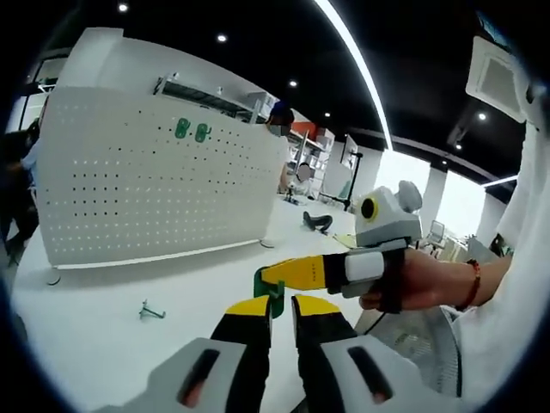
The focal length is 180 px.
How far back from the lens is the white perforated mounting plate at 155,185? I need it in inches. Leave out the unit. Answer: 12.6
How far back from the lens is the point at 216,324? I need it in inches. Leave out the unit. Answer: 10.3
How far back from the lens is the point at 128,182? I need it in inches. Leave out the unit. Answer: 10.5
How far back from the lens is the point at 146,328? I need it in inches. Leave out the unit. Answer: 7.4
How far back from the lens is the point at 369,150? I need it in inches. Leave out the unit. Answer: 200.8
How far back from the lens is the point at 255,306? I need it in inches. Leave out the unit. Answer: 3.6
